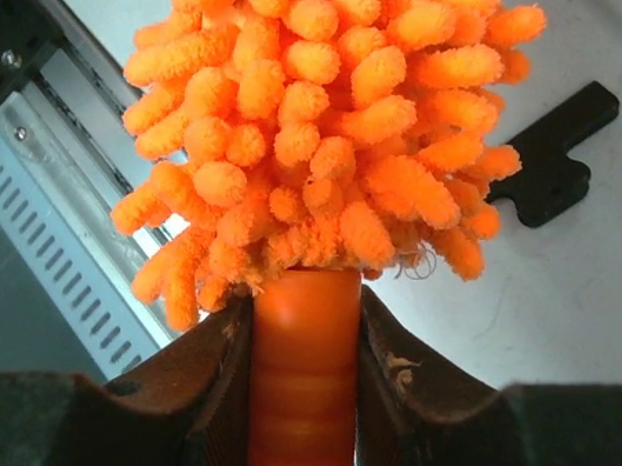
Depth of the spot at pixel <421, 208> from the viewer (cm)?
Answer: The depth is 10.8 centimeters.
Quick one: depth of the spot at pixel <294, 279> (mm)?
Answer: It's about 113 millimeters away.
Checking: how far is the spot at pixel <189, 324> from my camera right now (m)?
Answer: Close to 0.119 meters.
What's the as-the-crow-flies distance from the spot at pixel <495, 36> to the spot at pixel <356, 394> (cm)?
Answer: About 8.5 centimeters apart.
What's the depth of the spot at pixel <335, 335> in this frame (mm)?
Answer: About 113 millimeters.
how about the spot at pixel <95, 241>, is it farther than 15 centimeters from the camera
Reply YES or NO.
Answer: YES
